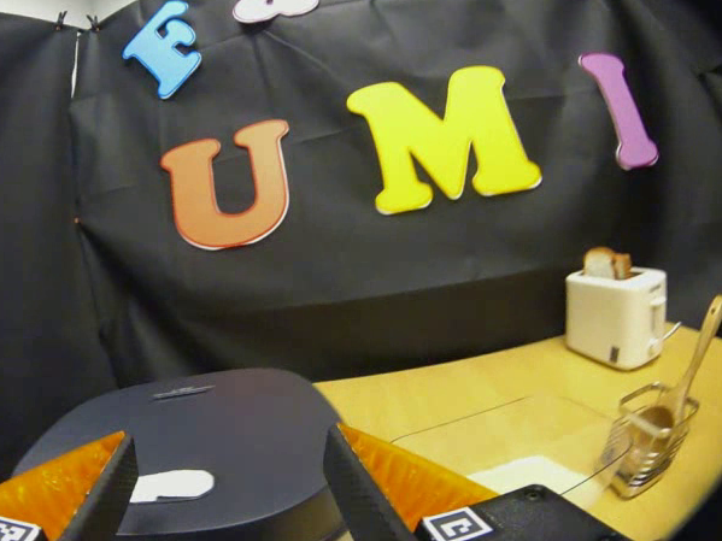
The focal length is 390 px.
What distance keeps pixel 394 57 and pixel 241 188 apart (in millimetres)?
457

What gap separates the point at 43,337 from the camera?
0.631m

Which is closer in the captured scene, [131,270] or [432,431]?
[432,431]

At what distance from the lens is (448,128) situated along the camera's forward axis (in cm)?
67.3

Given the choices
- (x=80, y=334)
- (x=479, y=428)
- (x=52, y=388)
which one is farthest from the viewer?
(x=80, y=334)

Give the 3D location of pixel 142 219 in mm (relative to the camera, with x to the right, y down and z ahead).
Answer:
(-490, -137, 762)

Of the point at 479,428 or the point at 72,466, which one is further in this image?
the point at 479,428

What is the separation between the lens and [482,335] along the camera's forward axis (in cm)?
74.0

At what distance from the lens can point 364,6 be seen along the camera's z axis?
0.670 metres

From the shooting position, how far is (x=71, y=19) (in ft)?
2.389

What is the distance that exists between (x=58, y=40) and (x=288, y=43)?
76.9 cm

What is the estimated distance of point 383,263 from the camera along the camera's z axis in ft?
2.356

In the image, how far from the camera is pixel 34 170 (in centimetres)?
65.3

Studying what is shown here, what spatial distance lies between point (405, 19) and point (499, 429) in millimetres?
846

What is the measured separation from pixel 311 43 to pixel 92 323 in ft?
3.016

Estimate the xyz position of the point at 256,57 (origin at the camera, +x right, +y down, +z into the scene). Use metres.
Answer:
(-0.198, -0.565, 0.740)

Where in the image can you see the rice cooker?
(217,481)

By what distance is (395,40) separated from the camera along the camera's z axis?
66.7 cm
